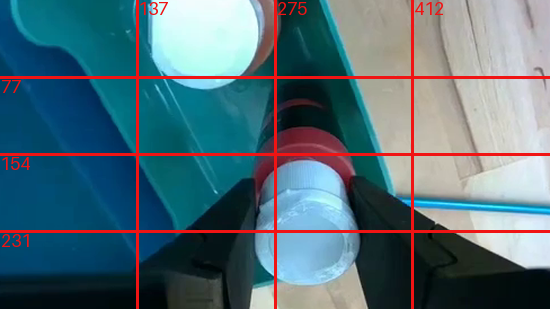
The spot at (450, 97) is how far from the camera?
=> roughly 18.7 cm
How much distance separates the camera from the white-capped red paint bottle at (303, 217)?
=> roughly 8.9 cm
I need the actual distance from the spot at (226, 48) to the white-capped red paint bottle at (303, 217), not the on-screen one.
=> roughly 4.4 cm
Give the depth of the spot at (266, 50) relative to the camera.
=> roughly 10.2 cm
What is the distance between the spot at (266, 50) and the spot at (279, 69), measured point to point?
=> roughly 8.4 cm
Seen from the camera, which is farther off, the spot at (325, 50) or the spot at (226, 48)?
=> the spot at (325, 50)
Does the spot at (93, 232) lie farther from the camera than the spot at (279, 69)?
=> yes
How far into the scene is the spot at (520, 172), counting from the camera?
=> roughly 20.1 cm
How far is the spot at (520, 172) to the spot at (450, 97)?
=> roughly 6.0 cm
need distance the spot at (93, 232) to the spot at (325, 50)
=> roughly 18.7 cm
